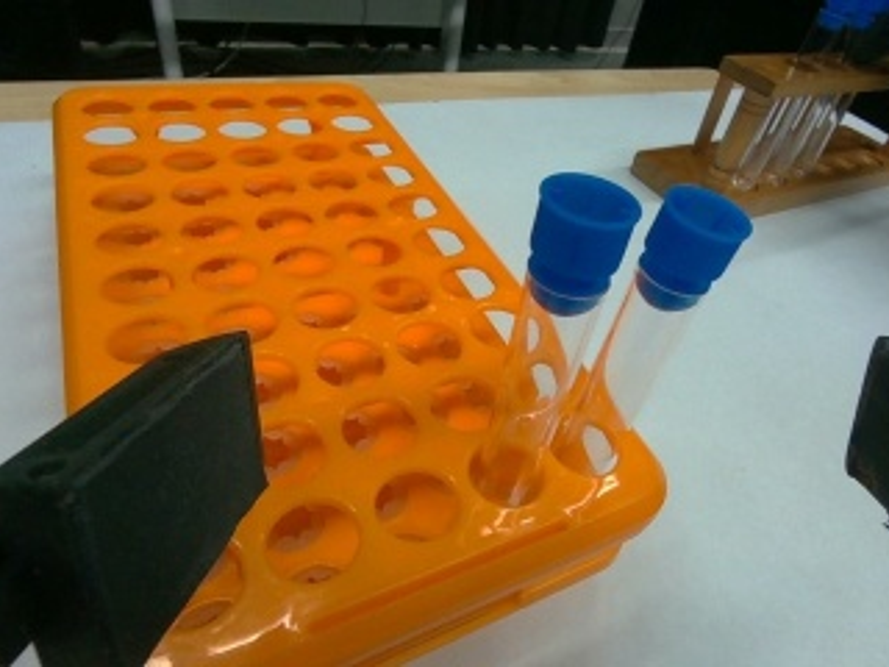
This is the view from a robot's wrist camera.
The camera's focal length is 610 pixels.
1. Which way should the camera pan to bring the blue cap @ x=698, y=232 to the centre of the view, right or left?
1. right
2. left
1. right
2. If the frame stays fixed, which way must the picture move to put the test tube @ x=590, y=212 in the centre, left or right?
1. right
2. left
2. left
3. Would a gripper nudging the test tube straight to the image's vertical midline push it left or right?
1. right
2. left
2. left
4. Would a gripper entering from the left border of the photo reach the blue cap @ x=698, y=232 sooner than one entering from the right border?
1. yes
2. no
2. no
